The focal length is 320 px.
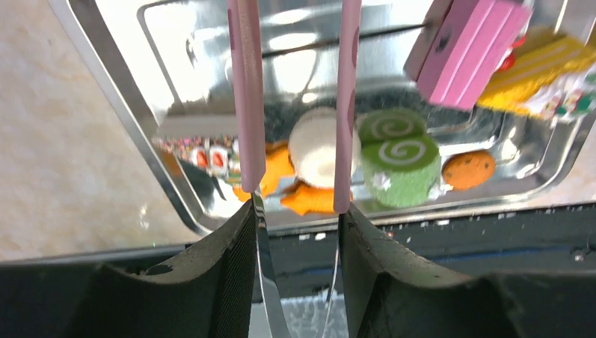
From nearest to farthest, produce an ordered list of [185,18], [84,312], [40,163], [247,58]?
[84,312] < [247,58] < [185,18] < [40,163]

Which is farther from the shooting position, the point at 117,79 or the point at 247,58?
the point at 117,79

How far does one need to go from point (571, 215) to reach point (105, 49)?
438mm

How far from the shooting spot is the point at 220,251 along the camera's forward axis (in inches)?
3.42

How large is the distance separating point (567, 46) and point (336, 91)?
0.149m

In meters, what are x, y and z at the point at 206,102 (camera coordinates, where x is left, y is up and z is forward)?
(0.068, 0.049, 0.240)

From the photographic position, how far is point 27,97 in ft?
0.776

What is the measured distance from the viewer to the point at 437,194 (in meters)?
0.238

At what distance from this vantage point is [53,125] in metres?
0.252

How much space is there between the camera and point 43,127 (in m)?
0.253

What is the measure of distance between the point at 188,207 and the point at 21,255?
0.225 metres

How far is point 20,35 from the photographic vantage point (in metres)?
0.208

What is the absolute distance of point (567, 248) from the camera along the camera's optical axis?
1.158ft

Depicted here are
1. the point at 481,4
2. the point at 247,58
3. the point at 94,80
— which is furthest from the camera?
the point at 94,80

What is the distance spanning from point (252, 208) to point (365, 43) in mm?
145

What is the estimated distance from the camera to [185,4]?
19.7 centimetres

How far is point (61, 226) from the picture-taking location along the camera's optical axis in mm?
329

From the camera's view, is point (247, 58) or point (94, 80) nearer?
point (247, 58)

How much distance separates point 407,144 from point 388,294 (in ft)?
0.675

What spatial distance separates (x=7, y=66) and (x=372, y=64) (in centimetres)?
25.3

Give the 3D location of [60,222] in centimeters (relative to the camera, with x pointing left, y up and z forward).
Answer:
(24.0, -5.5, 32.5)

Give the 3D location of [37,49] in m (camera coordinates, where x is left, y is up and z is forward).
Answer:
(0.175, 0.080, 0.214)

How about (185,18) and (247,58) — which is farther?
(185,18)
